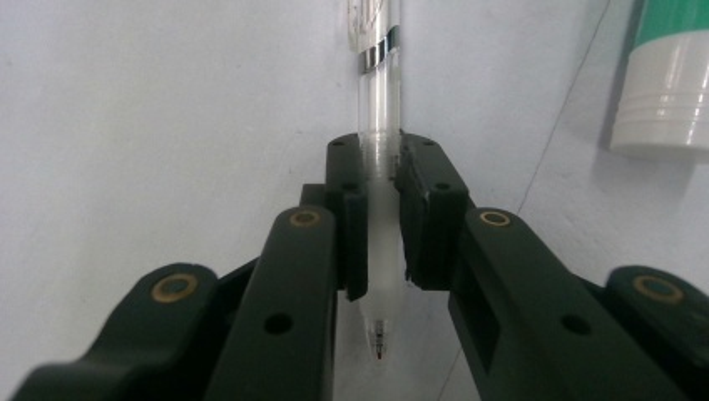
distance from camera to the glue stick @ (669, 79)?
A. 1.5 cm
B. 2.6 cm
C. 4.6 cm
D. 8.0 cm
D
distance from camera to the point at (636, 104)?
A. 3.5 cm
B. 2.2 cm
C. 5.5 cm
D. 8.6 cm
D
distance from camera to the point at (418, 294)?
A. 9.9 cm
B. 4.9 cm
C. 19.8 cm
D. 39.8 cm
A
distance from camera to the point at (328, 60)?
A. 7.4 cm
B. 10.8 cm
B
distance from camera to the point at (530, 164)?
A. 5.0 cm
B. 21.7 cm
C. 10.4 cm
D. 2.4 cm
C
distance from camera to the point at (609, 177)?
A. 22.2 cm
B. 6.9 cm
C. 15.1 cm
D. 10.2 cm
D
